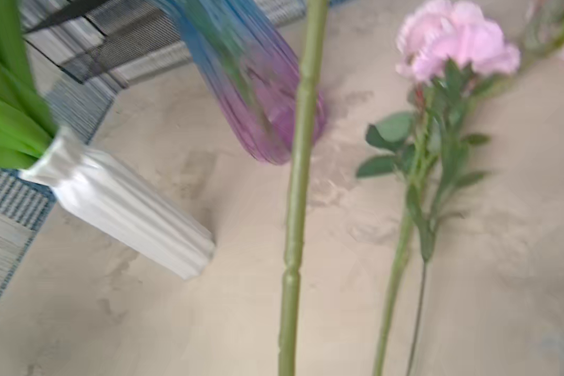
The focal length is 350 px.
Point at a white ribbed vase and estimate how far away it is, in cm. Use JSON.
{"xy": [102, 192], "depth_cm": 30.1}
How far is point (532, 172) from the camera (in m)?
0.27
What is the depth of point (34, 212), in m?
0.73
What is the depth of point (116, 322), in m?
0.44
